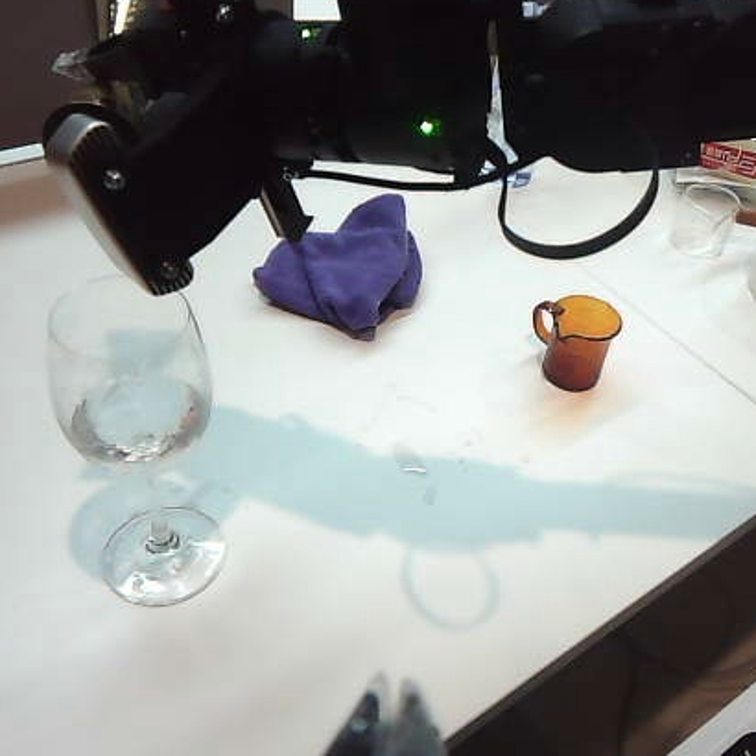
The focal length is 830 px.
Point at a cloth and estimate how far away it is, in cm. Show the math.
Pixel: (345, 264)
Edges: (282, 311), (415, 247)
Size in the image = √((415 - 282)² + (311 - 247)²) = 148 px
Real size ≈ 13.1 cm
Distance = focal length · real size / size in the image = 830 · 13.1 / 148 = 73.5 cm
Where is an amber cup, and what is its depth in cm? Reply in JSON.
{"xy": [581, 342], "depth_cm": 66.8}
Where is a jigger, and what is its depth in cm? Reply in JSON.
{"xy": [126, 0], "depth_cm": 35.6}
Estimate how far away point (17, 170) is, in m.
0.83
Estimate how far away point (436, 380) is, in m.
0.70
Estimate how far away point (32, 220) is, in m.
0.78
